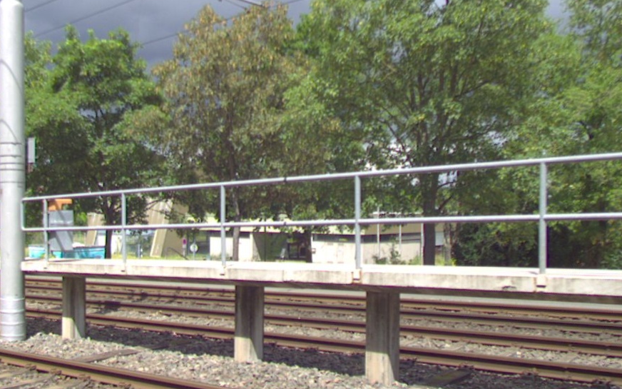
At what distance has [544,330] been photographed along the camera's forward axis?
33.3 feet

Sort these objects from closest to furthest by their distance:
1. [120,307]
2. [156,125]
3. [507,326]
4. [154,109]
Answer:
[507,326]
[120,307]
[156,125]
[154,109]

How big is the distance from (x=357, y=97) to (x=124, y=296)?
7.92m

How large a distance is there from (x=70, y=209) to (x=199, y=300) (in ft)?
17.0

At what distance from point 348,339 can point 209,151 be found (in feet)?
55.4

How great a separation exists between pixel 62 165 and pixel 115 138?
652cm

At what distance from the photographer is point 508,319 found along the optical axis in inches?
421

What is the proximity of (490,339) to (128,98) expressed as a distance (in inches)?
767

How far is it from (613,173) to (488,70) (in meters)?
9.26

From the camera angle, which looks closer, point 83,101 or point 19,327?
point 19,327

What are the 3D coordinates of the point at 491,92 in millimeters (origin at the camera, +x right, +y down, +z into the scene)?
(4440, -2451, 18503)

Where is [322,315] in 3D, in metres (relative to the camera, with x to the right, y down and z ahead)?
(0.16, 1.94, 11.75)

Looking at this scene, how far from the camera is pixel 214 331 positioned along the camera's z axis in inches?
385

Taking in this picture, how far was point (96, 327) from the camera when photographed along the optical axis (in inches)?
431

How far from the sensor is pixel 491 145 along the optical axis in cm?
1837

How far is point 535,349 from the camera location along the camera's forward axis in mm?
8685

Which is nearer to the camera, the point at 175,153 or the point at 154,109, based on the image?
the point at 175,153

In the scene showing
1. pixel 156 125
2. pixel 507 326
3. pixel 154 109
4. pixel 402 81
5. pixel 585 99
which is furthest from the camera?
pixel 154 109

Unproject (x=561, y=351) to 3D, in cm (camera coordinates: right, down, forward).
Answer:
(288, 178, 857)

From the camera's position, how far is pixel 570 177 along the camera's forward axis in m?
19.4

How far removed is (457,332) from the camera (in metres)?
9.38

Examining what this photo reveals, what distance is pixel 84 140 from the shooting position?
80.9 feet
